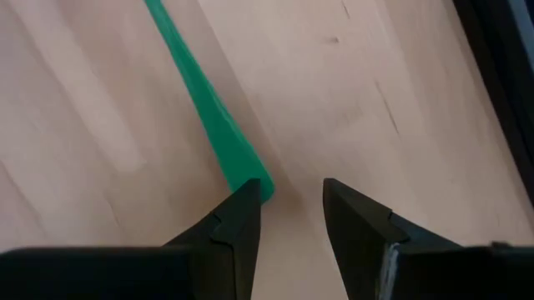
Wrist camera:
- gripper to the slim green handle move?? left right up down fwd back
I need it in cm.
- left by 2.0 centimeters, up by 1.1 centimeters, forward by 0.4 centimeters
